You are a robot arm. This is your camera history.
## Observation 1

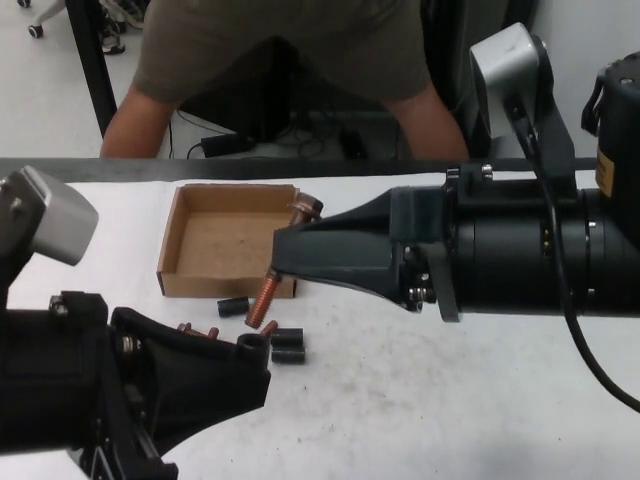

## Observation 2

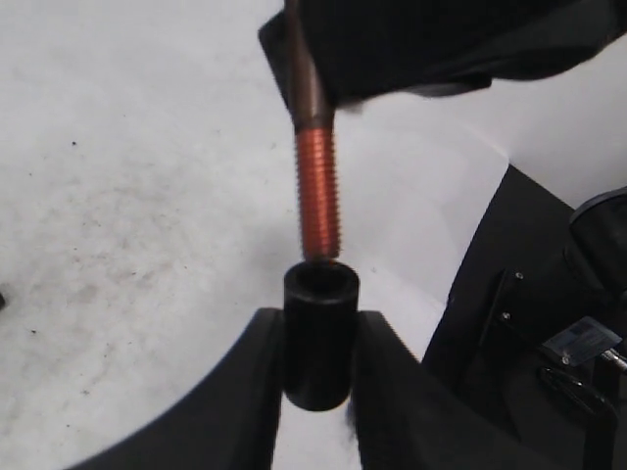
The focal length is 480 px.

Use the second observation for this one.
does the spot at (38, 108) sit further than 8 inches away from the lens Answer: yes
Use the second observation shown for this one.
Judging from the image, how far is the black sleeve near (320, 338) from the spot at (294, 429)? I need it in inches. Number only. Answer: 10.8
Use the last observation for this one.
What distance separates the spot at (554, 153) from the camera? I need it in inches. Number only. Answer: 27.5
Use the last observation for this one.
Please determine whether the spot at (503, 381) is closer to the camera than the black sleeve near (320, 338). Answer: no
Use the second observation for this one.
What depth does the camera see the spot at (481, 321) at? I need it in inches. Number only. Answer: 19.0
